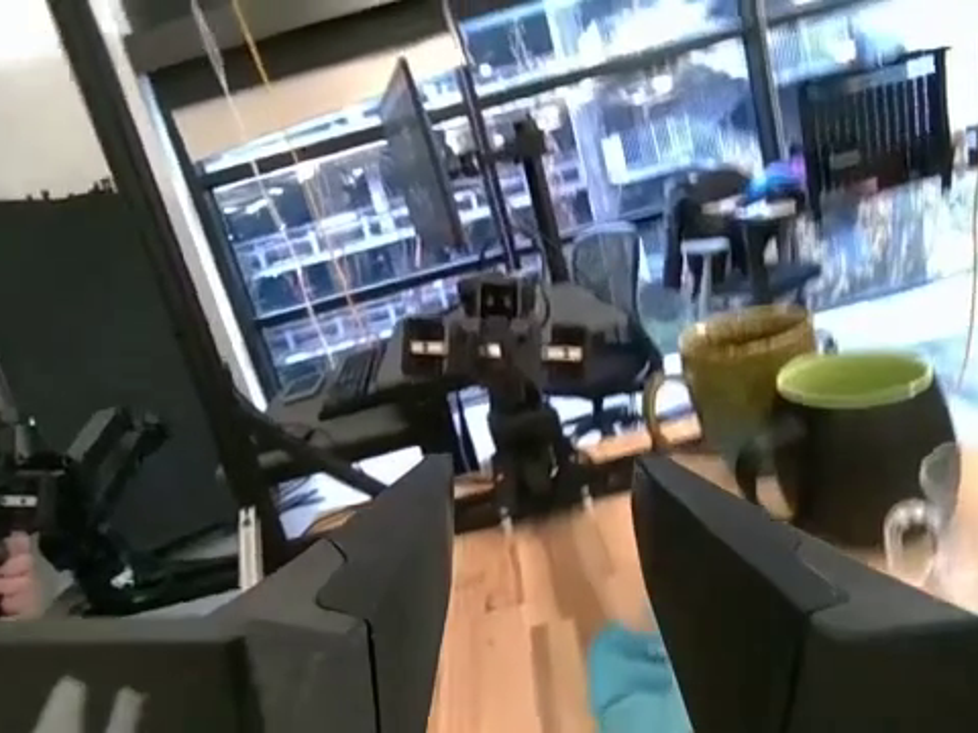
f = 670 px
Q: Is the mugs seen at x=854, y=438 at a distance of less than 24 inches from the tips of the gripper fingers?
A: Yes
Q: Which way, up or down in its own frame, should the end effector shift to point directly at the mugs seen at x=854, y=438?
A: Down
